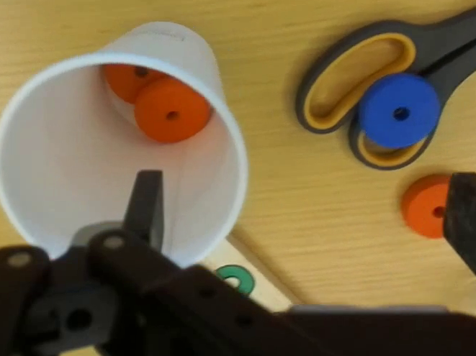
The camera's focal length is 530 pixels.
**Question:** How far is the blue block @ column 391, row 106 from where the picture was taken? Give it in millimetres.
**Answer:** Maybe 251 mm.

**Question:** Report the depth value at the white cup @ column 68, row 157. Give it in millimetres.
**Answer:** Estimated at 215 mm.

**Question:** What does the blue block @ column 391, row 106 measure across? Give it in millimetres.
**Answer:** Somewhere near 38 mm.

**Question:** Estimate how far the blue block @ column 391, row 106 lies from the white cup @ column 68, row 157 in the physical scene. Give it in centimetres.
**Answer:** Just about 15.0 cm.

